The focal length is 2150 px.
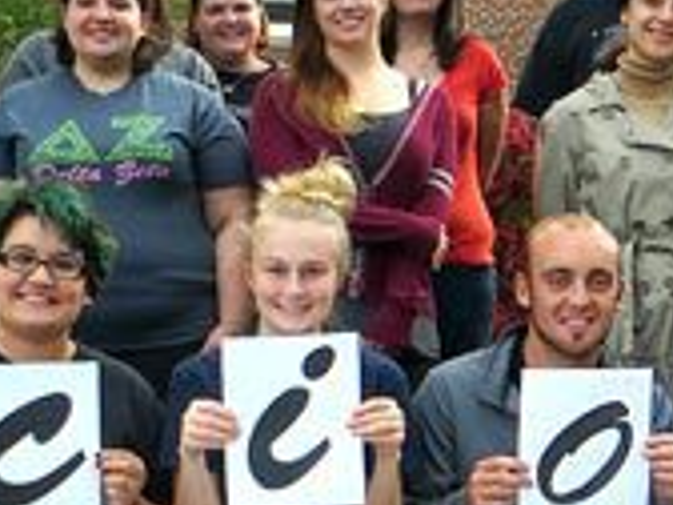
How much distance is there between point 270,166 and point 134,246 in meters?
0.41

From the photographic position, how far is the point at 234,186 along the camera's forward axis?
5113 mm

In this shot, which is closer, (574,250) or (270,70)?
(574,250)

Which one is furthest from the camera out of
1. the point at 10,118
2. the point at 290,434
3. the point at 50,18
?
the point at 50,18

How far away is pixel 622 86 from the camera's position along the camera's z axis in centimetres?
528

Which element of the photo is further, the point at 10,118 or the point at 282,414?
the point at 10,118

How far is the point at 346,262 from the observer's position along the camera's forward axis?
459 cm

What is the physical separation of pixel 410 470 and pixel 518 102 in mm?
2000

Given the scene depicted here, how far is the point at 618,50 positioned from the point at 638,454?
1.56 m

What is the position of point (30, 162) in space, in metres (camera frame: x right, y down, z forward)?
(-0.71, -0.21, 5.02)

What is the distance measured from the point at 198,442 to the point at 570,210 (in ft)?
4.70

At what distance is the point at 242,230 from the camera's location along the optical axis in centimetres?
507

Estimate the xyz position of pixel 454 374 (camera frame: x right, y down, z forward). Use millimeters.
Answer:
(250, 258, 4534)

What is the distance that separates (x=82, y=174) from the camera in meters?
5.02

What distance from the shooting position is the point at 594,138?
5.17m

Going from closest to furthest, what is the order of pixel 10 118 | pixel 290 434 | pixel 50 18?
pixel 290 434 → pixel 10 118 → pixel 50 18

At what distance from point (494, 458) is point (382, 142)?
127cm

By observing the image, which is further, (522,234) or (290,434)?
(522,234)

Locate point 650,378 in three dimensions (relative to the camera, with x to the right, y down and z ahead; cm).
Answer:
(63, 25, 425)

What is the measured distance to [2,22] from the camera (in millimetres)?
15871

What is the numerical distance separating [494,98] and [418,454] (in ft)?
4.98

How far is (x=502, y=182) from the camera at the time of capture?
590cm

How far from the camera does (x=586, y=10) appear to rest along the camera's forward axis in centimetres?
601
